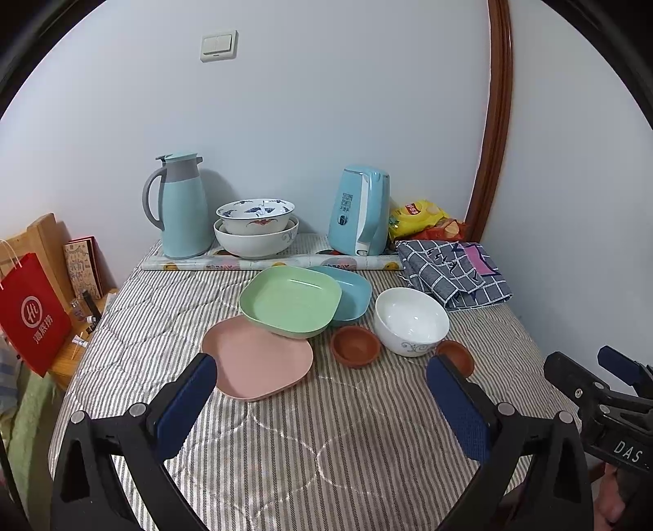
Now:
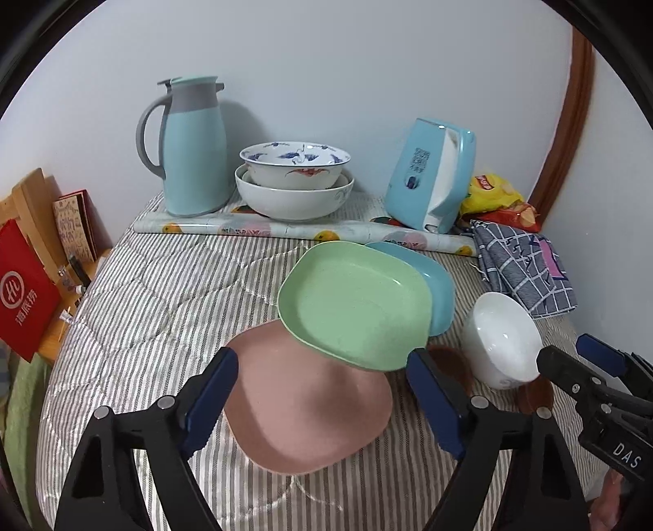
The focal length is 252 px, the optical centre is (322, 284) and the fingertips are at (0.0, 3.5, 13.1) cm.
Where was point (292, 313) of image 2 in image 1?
[249, 308]
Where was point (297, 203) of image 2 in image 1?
[257, 244]
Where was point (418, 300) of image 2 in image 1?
[330, 295]
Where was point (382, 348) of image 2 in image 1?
[306, 325]
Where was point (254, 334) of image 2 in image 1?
[226, 323]
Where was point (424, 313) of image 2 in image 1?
[333, 303]
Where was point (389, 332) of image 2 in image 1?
[311, 316]
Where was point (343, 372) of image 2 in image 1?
[283, 342]
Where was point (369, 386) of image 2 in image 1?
[298, 349]
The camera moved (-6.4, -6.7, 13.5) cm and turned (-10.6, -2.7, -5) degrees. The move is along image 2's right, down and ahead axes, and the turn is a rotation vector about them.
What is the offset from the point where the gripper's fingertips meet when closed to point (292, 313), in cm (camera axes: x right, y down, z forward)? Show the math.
In image 1: (249, 308)
Lens distortion: small
With the camera's turn undone = (249, 308) rotated by (10.6, 2.7, 5) degrees = (262, 255)
Disparity in y = 255 - 313 = -58 px
Pixels from centre = 255 - 284 = -29 px
Depth = (focal length × move down - pixels from centre × move ahead) / disparity = (252 × (-6.7) - (-29) × 13.5) / (-58) = (-1688.4 - (-391.5)) / (-58) = -1296.9 / (-58) = 22.4 cm
Right of the camera = (x - centre x) × depth / focal length = (292 - 322) × 22.4 / 252 = -2.7 cm
Down from the camera = (y - centre y) × depth / focal length = (313 - 284) × 22.4 / 252 = 2.6 cm
From the fingertips = (right, down, depth) - fingertips = (-2.7, 2.6, 22.4) - (0.0, 3.5, 13.1) = (-2.7, -0.9, 9.3) cm
Between the fingers? no
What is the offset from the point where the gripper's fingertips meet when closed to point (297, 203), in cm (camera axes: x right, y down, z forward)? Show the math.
In image 1: (257, 244)
Lens distortion: too large to triangulate
Depth by eye ≈ 32.8 cm
Right of the camera ≈ -3.4 cm
Down from the camera ≈ -11.0 cm
From the fingertips = (right, down, depth) - fingertips = (-3.4, -11.0, 32.8) - (0.0, 3.5, 13.1) = (-3.4, -14.5, 19.7) cm
Between the fingers? no
